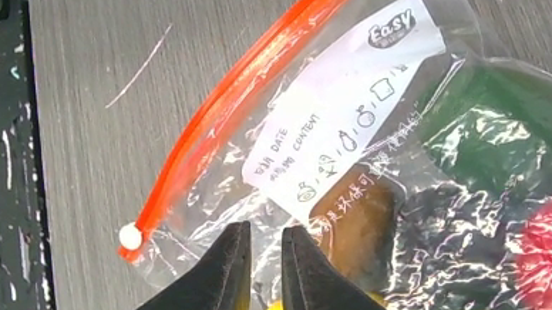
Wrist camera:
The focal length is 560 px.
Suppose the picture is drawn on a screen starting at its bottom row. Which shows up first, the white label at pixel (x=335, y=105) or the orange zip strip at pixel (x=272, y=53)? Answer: the white label
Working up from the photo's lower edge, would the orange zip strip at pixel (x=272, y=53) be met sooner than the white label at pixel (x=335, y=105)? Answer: no
